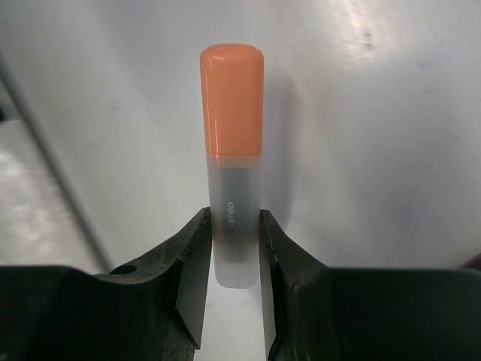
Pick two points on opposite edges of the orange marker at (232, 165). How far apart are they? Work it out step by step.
Physical size ≈ 2.3 cm
Endpoints: (207, 165), (259, 165)
Apparent size = 259 − 207 = 52 px
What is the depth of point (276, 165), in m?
0.163
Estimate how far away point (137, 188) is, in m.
0.204
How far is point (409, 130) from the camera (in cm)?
13.5
